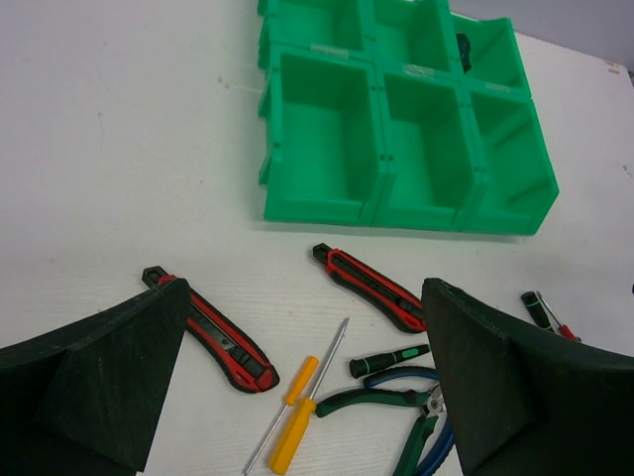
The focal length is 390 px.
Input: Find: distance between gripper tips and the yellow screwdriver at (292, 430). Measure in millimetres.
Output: Approximately 251 millimetres.
